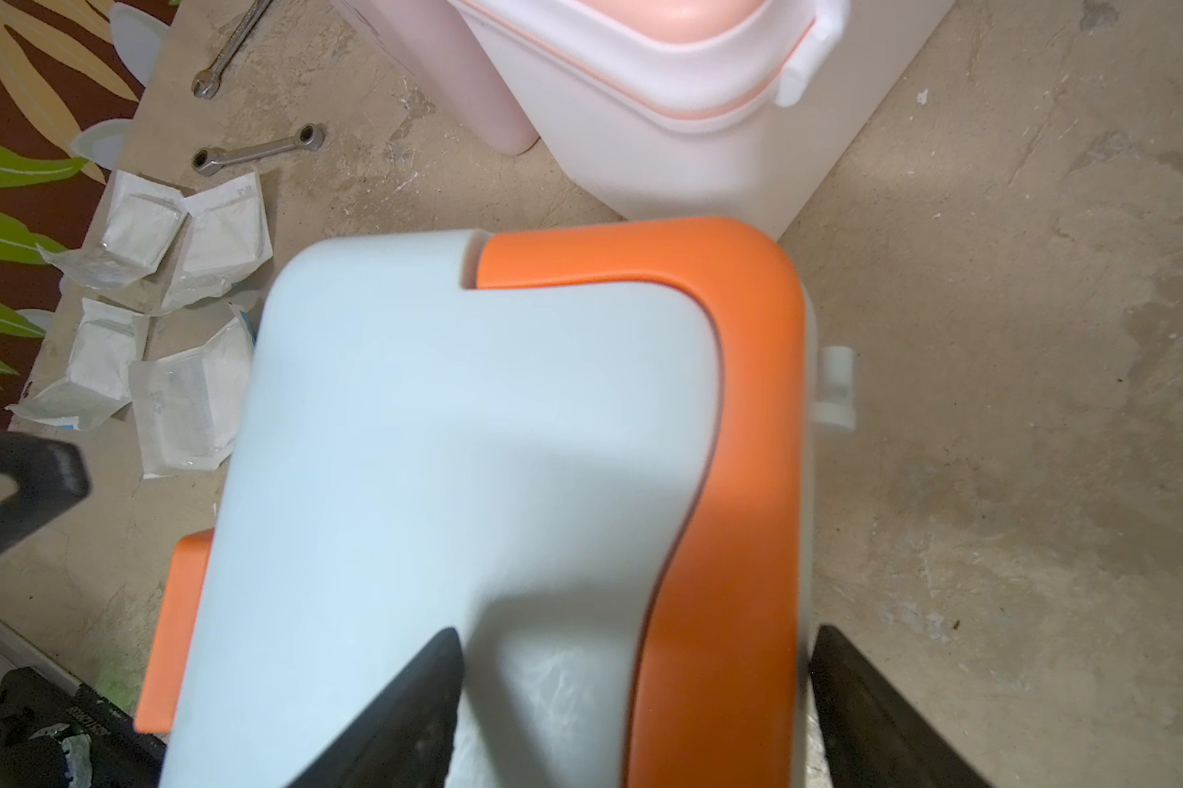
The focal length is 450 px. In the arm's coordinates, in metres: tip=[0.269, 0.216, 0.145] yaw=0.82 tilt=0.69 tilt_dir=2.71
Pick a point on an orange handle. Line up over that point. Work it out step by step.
Orange handle: pixel (732, 449)
Going straight down, the gripper lands at: (635, 654)
Gap right in the image ≈ 0.022 m
Gap up in the image ≈ 0.040 m
Image right, in the arm's axes = (cos(yaw), sin(yaw)) = (cos(0.82), sin(0.82)) = (0.682, 0.731)
Image up, in the arm's axes = (-sin(yaw), cos(yaw)) = (-0.731, 0.682)
Move = gap right · image right + gap up · image up = 0.022 · (0.682, 0.731) + 0.040 · (-0.731, 0.682) = (-0.014, 0.043) m
Target = tip + move = (0.269, 0.216) + (-0.014, 0.043) = (0.255, 0.259) m
Distance to move = √((-0.014)² + 0.043²) = 0.045 m
Lined up already (within 0.02 m)? 0.045 ≥ 0.02, so no
